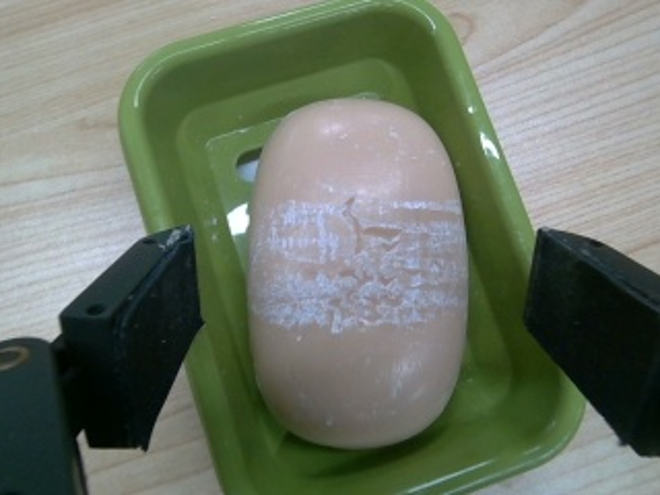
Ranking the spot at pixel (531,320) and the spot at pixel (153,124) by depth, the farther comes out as the spot at pixel (153,124).
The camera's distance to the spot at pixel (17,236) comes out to 5.4 inches.
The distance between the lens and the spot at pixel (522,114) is 6.2 inches.
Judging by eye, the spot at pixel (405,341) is 4.1 inches from the camera.
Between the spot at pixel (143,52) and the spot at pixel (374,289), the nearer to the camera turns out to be the spot at pixel (374,289).
